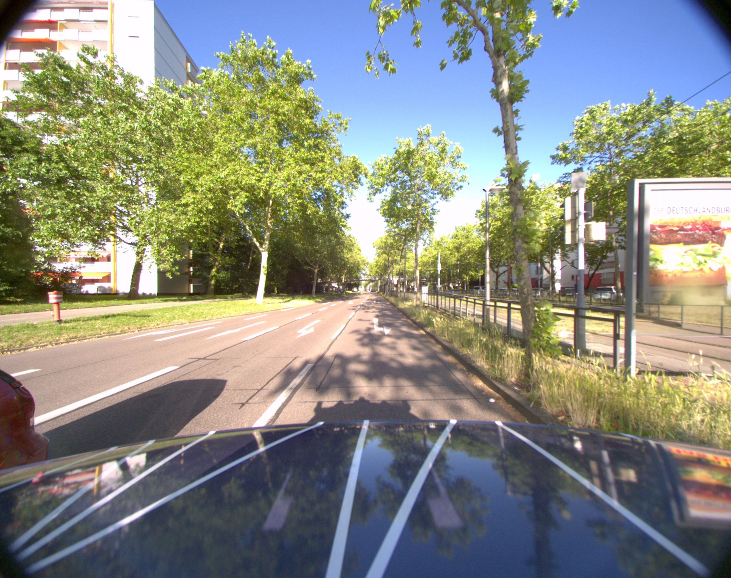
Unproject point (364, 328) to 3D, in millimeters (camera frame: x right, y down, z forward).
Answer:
(-122, 1573, 11091)

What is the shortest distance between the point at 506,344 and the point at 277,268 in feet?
143

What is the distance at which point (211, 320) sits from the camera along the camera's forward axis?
1455cm

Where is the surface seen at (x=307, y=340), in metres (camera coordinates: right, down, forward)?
(-2.03, 1.67, 8.85)

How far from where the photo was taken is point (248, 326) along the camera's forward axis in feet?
41.5

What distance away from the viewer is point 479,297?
31454 mm

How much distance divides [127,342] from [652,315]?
13.5 m

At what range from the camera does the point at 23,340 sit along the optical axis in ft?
26.2

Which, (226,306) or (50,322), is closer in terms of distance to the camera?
(50,322)

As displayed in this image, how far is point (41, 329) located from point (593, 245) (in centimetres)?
1718

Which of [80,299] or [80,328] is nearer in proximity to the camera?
[80,328]

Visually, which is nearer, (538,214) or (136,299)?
(538,214)

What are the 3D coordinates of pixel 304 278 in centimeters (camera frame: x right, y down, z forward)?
(-1399, -296, 5738)

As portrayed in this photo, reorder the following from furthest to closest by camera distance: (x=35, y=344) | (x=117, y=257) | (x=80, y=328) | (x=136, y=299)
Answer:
(x=117, y=257) > (x=136, y=299) > (x=80, y=328) > (x=35, y=344)

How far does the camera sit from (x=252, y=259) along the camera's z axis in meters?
40.2

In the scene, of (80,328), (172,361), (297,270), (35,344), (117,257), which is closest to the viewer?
(172,361)

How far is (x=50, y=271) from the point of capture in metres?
15.1

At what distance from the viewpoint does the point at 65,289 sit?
1757 cm

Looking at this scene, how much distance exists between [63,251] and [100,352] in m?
12.1

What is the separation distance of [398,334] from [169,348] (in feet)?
24.7

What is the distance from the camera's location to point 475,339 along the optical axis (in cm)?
646

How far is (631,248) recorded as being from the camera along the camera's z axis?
3.25 metres

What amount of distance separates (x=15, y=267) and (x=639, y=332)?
24640 millimetres
